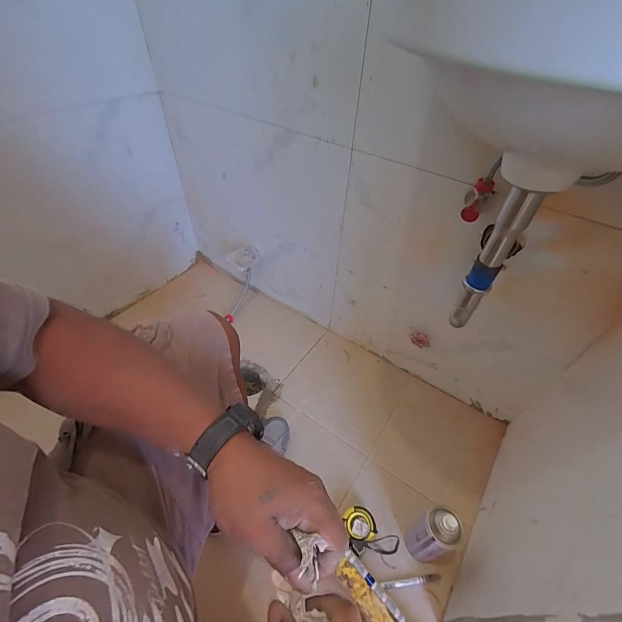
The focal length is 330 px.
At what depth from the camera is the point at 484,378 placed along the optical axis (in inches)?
32.29

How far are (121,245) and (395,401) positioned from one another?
1.021 m

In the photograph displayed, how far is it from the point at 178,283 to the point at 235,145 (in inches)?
22.00

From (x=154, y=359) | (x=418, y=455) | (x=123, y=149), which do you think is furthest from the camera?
(x=123, y=149)

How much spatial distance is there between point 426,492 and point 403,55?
33.73 inches

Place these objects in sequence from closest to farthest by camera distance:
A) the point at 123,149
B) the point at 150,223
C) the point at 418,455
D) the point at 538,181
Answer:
the point at 538,181, the point at 418,455, the point at 123,149, the point at 150,223

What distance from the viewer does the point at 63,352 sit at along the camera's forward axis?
0.908ft

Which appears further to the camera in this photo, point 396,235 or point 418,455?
point 418,455

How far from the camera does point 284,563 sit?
25.2 cm

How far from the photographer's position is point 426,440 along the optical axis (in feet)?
2.724

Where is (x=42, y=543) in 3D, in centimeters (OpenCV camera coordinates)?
(-17.7, 15.3, 21.7)

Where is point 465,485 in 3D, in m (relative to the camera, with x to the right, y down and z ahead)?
(0.351, 0.398, 0.750)

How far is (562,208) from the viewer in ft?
1.706

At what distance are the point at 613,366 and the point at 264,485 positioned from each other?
689mm

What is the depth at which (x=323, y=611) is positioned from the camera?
0.246 meters

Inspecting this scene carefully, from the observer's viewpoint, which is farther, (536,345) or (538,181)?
(536,345)

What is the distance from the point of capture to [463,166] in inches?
22.40

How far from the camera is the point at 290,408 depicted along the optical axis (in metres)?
0.895

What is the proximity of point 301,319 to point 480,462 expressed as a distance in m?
0.632

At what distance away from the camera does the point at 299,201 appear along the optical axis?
0.859 m

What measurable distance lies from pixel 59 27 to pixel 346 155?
0.818 meters

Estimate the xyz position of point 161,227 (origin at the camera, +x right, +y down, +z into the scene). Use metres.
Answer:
(-0.497, -0.280, 1.097)

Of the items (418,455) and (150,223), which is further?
(150,223)
